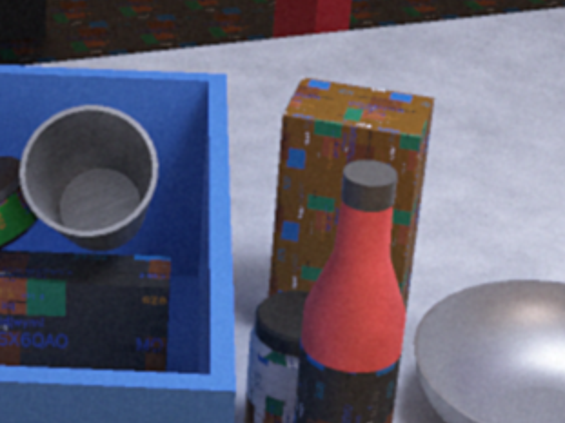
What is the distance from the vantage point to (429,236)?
127.9cm

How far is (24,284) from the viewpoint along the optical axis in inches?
38.22

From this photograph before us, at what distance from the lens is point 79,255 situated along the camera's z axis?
1.03 m

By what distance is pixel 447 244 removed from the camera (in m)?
1.27

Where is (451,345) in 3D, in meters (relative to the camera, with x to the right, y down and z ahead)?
(0.117, 0.094, 1.100)

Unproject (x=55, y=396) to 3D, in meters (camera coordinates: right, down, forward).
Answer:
(-0.117, 0.095, 0.794)

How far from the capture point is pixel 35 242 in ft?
3.85

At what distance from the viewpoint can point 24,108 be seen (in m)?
1.12

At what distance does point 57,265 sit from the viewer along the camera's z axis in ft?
3.30

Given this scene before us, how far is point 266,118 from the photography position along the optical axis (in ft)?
4.74

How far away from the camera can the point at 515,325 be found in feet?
3.70
